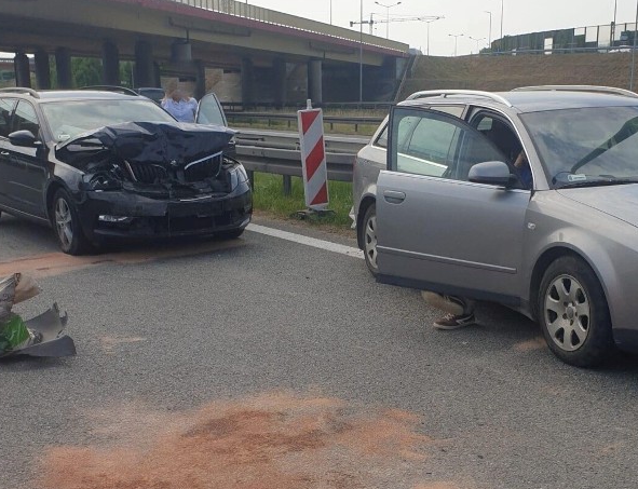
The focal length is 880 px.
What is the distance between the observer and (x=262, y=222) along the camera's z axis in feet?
35.9

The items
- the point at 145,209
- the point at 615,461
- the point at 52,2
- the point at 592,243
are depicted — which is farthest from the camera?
the point at 52,2

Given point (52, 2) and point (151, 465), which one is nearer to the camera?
point (151, 465)

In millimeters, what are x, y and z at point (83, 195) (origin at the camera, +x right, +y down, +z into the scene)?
(-2277, -473, 8622)

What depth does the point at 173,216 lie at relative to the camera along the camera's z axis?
8625 millimetres

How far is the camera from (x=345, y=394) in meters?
4.84

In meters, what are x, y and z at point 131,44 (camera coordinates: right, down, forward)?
(-12.62, -13.44, 59.46)

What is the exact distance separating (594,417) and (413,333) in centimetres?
180

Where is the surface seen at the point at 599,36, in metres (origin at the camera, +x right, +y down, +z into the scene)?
(22.87, -16.99, 70.35)

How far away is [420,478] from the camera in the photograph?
377 cm

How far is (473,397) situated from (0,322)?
2.96 metres

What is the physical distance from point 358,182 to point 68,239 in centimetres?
311

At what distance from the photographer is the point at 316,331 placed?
19.9 feet

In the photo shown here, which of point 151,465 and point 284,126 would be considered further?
point 284,126

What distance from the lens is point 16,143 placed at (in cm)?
939

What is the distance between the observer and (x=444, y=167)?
20.6 feet

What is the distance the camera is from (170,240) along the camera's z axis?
9.36m

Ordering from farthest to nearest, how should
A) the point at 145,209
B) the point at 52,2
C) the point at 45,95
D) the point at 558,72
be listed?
the point at 558,72, the point at 52,2, the point at 45,95, the point at 145,209

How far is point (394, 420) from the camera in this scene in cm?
444

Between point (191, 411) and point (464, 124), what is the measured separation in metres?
2.97

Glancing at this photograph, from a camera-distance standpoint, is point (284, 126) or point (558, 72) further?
point (558, 72)

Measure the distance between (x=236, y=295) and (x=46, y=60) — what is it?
66.7 meters

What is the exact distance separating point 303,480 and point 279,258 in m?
4.95
